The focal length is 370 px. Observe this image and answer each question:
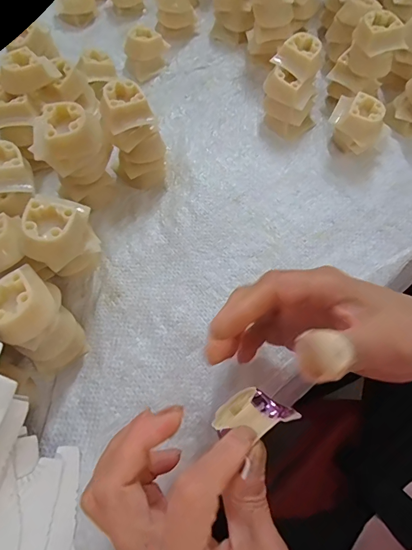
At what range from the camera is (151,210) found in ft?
1.104

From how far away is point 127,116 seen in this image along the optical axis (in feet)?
0.963

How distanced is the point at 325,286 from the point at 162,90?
31.6cm

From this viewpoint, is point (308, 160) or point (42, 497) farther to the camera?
point (308, 160)

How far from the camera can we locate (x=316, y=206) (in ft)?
1.116

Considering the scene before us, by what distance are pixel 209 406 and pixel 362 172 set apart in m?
0.256

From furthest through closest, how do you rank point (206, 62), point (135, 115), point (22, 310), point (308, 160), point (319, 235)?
1. point (206, 62)
2. point (308, 160)
3. point (319, 235)
4. point (135, 115)
5. point (22, 310)

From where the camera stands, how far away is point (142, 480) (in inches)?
7.83

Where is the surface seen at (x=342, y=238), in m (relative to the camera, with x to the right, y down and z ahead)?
(0.119, -0.032, 0.326)

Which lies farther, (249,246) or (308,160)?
(308,160)

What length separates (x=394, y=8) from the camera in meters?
0.400

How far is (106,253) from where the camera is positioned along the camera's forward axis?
31.7cm

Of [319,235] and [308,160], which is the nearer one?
[319,235]

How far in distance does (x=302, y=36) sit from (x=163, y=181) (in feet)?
0.603

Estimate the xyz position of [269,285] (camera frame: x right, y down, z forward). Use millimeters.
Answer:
(33, 5, 194)

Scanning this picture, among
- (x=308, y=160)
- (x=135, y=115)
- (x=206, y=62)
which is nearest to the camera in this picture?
(x=135, y=115)

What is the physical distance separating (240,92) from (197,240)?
191 mm

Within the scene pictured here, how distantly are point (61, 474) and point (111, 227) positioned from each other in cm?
19.1

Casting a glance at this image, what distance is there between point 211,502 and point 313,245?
0.744ft

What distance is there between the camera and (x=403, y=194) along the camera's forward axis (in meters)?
0.341

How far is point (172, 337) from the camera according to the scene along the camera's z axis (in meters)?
0.285

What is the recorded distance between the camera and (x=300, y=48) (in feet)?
1.146

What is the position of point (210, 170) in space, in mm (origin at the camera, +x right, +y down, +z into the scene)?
(5, -99, 355)
